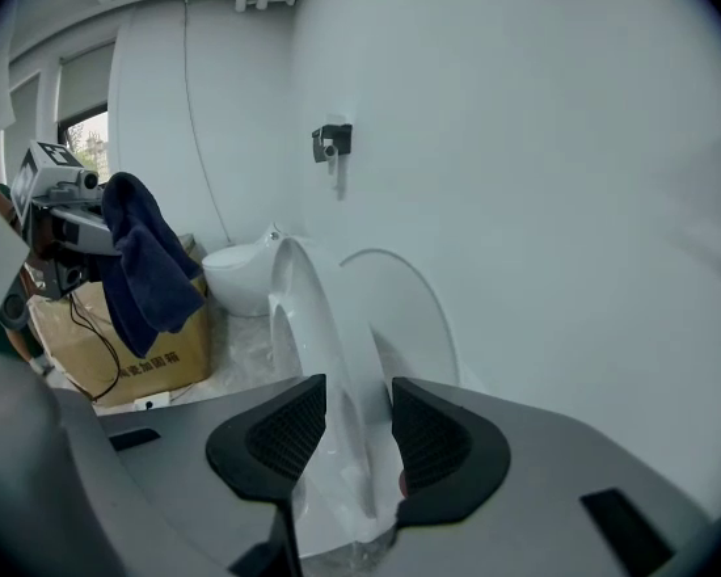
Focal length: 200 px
Query: From this vantage point, how far off is the spot at pixel (258, 118), in centimetres? Leave out the unit.
Result: 114.9
Query: i need the depth for the spot at pixel (498, 388)
Use centimetres. Leave out the unit.
Result: 37.0
Query: Checking: how far is the spot at pixel (268, 260) from my camera right now, in centimetres? Leave out the unit.
Result: 111.0
Query: What is the depth value of the spot at pixel (341, 214), in centimetres? Leave out the unit.
Result: 84.1
Query: Estimate the depth separation of the spot at pixel (266, 234) relative to the spot at pixel (414, 179). Use centimetres. Leave out the unit.
Result: 66.7
Query: How far away from the viewer does the spot at pixel (472, 179) sit, in centimetres? Leave out the unit.
Result: 32.6
Query: Measure the spot at pixel (266, 234) to the spot at pixel (414, 179), straight line. Use centimetres. Leave out the unit.
Result: 97.6
Query: Give the 3D distance separating the spot at pixel (258, 118) and the spot at pixel (498, 388). Use centimetres. Leave out the unit.
Result: 205.7
